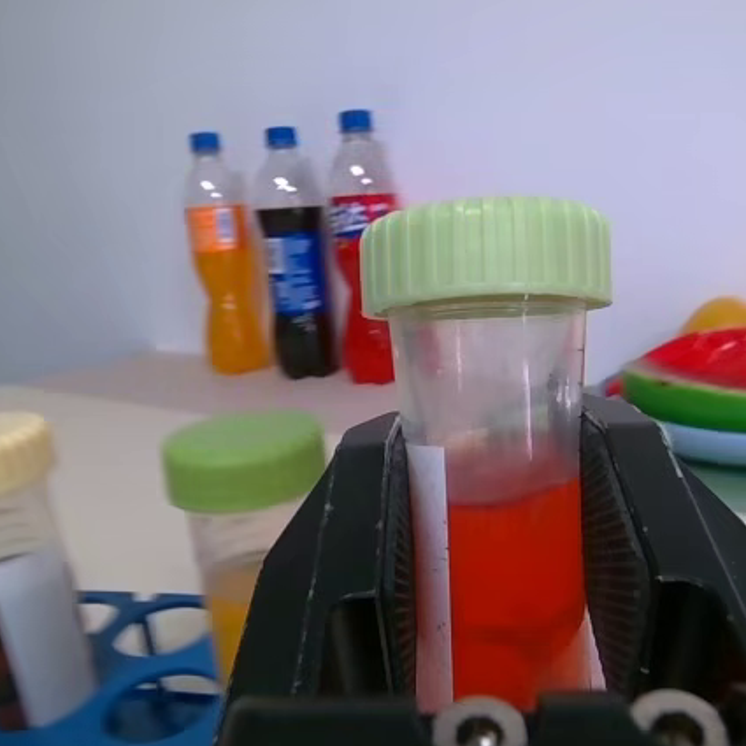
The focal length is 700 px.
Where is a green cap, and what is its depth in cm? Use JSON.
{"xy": [466, 246], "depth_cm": 7.7}
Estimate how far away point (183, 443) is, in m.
0.150
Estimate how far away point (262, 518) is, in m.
0.148
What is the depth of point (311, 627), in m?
0.063
